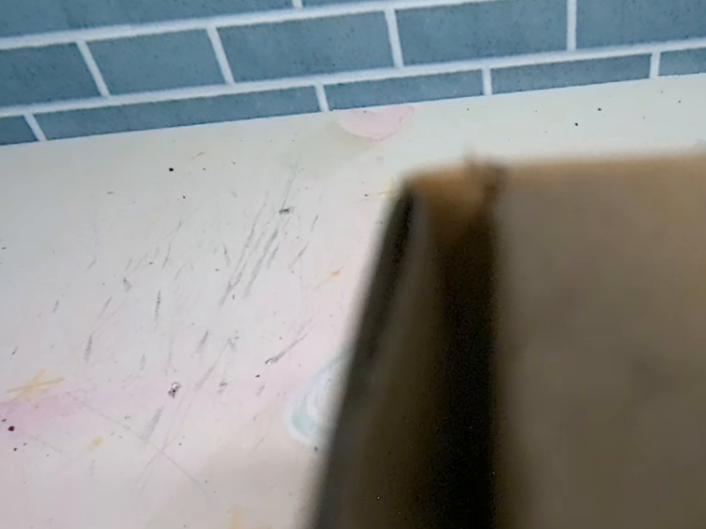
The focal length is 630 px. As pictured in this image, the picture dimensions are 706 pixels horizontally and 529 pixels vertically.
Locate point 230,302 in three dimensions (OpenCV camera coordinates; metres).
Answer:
(-0.057, 0.021, 0.337)

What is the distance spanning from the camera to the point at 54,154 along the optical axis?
0.521 meters

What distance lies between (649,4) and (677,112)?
10.1 cm

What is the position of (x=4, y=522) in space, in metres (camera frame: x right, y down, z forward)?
(-0.125, 0.091, 0.256)

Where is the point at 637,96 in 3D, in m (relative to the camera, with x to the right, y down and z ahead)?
(0.191, -0.106, 0.424)

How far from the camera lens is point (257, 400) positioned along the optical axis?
0.274m

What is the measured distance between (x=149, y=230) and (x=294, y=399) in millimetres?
178

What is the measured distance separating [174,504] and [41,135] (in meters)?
0.419

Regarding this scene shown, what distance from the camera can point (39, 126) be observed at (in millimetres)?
587

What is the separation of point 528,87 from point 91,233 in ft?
1.022

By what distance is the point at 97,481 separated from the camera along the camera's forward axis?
260 millimetres

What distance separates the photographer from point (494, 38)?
491 millimetres

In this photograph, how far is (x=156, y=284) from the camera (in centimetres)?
36.3

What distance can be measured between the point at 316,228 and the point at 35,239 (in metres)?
0.165

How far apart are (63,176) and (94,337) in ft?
0.596

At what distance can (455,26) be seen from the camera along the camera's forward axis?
49.2 cm

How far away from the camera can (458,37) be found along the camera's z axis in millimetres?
496

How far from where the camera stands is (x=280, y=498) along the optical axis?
229 millimetres
